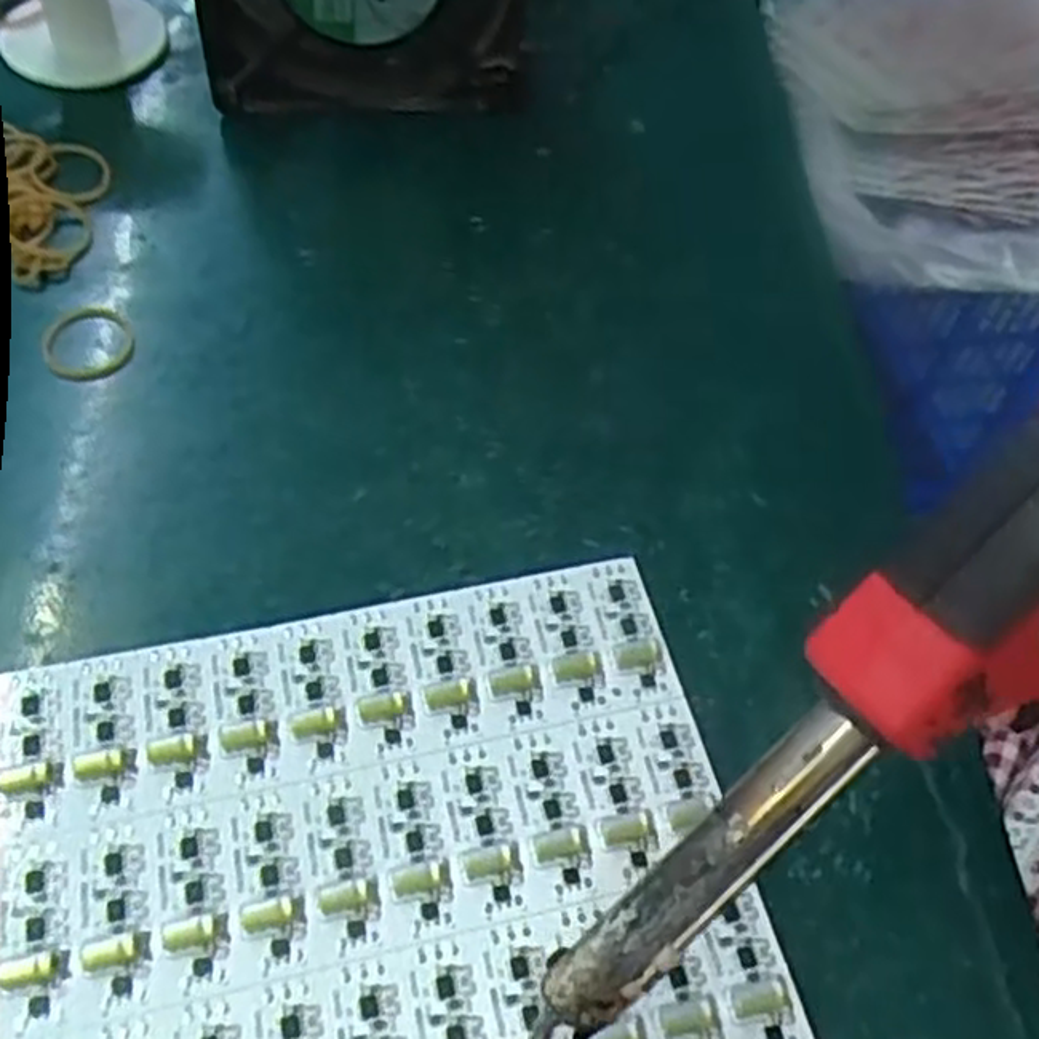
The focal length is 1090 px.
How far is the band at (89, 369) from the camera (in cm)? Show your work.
Edges: (41, 344), (135, 344)
Physical size: about 3.0 cm
Size in pixels = 135 - 41 = 94 px
Distance from the camera = focal length * physical size / size in pixels = 1090 * 3.0 / 94 = 34.8 cm
